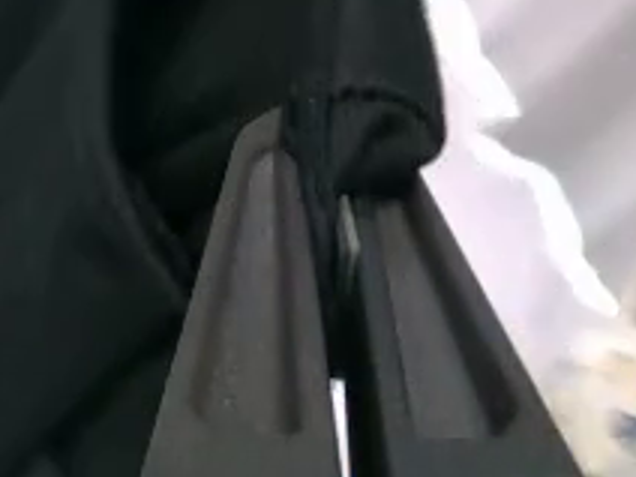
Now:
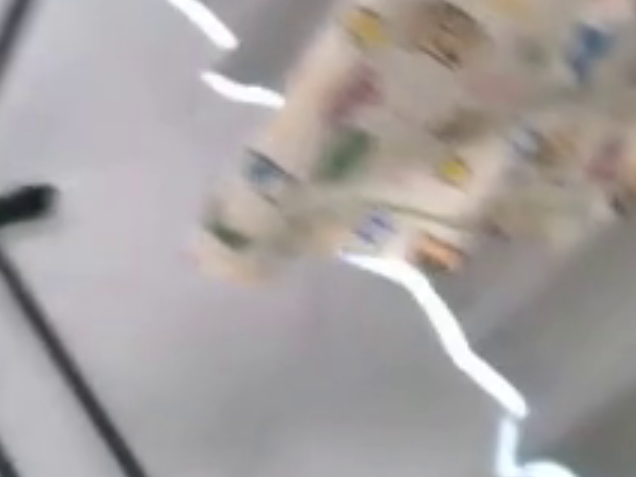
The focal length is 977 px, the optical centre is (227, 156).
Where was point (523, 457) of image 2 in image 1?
out of view
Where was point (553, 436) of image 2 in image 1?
out of view
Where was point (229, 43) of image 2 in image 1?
[505, 110]
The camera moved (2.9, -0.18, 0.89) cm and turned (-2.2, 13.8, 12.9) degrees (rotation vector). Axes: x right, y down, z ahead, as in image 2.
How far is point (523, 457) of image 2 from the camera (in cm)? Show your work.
Same point in image 1: out of view, so can't triangulate
Estimated depth: about 149.4 cm
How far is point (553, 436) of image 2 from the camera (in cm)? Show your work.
Same point in image 1: out of view, so can't triangulate
Estimated depth: about 147.7 cm
